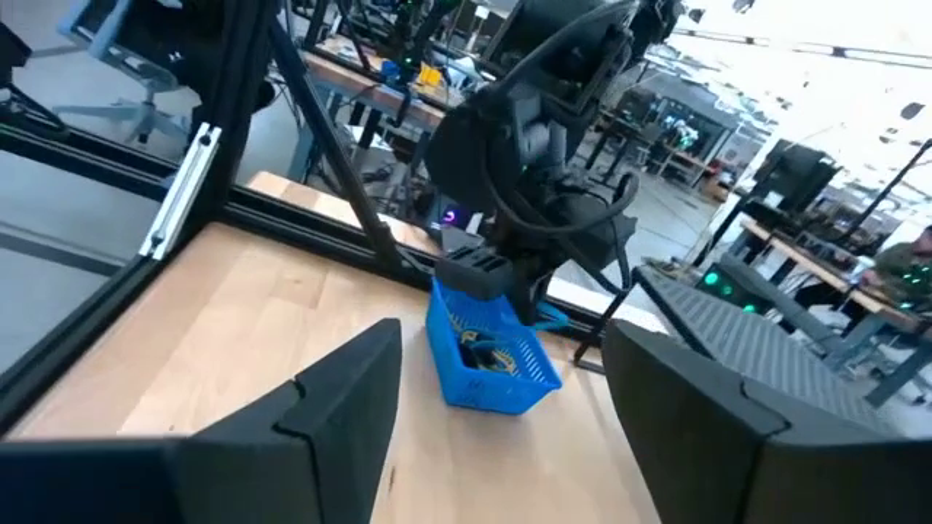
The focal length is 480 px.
Question: The gripper tips — how far from the blue basket seen at x=476, y=387 in centimeters? Leave out the unit.
Answer: 34.4

